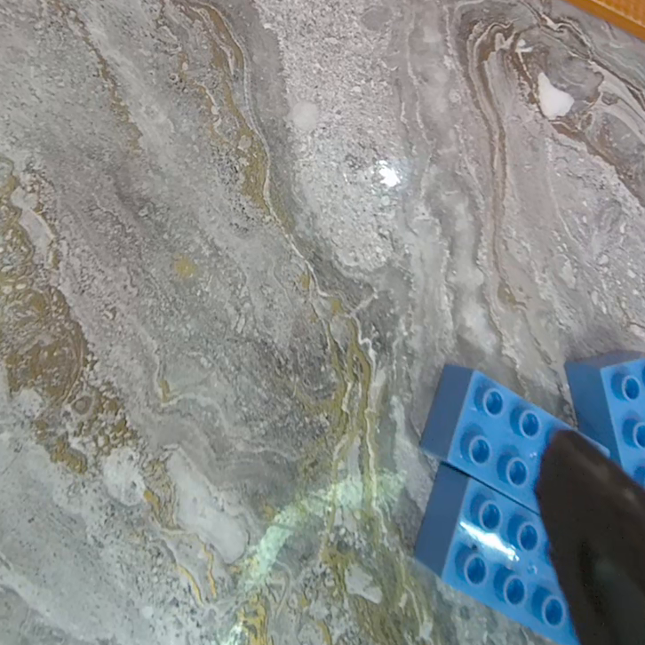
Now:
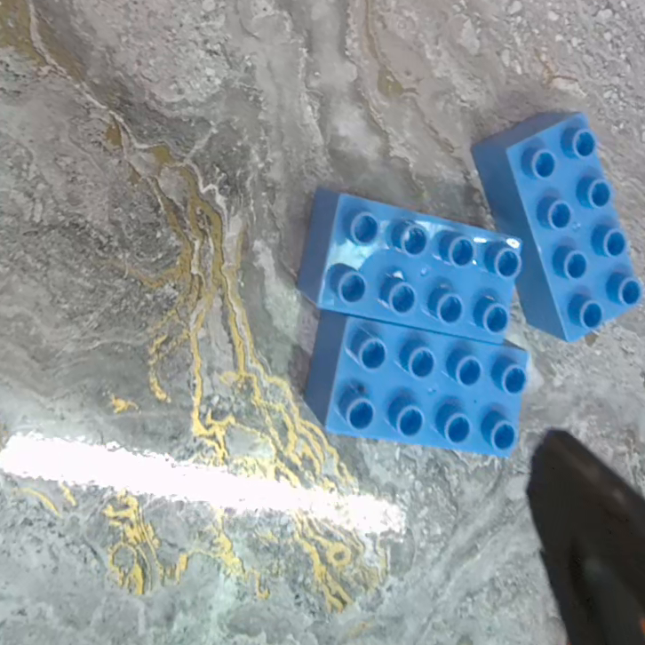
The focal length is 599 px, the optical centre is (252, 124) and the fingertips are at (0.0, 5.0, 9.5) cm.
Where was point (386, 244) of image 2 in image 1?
[507, 421]
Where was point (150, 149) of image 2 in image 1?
[328, 298]
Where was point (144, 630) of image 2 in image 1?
out of view
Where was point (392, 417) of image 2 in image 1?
[499, 582]
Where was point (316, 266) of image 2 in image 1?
[445, 428]
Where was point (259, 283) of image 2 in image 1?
[391, 434]
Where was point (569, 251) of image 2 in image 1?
out of view
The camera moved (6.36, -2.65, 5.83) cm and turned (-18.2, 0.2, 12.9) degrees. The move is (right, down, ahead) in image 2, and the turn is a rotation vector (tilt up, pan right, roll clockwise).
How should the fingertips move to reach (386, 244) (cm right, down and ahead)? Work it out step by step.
Match in image 1: (507, 421)
Lens distortion: small
With the camera's turn undone = (507, 421) rotated by (18.2, -0.2, -12.9) degrees = (518, 155)
Shift in x = 518 - 386 = 132 px
Pixels from centre = 518 - 252 = 266 px
Depth = (focal length · move right - pixels from centre · move ahead) / shift = (599 · 6.36 - 266 · 5.83) / 132 = (3809.64 - 1550.78) / 132 = 2258.86 / 132 = 17.1 cm
Right of the camera ≈ 3.8 cm
Down from the camera ≈ 3.2 cm
Offset = (right, down, depth) - fingertips = (3.8, 3.2, 17.1) - (0.0, 5.0, 9.5) = (3.8, -1.8, 7.6) cm
Is that point where the fingertips would close? no
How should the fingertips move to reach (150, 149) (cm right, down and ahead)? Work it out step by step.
Match in image 1: (328, 298)
Lens distortion: small
With the camera's turn undone = (328, 298) rotated by (18.2, -0.2, -12.9) degrees = (338, 84)
Shift in x = 338 - 150 = 188 px
Pixels from centre = 338 - 252 = 86 px
Depth = (focal length · move right - pixels from centre · move ahead) / shift = (599 · 6.36 - 86 · 5.83) / 188 = (3809.64 - 501.38) / 188 = 3308.26 / 188 = 17.6 cm
Right of the camera = (x - centre x) · depth / focal length = (150 - 252) · 17.6 / 599 = -3.0 cm
Down from the camera = (y - centre y) · depth / focal length = (149 - 124) · 17.6 / 599 = 0.7 cm
Offset = (right, down, depth) - fingertips = (-3.0, 0.7, 17.6) - (0.0, 5.0, 9.5) = (-3.0, -4.3, 8.1) cm
Is that point where the fingertips would close? no
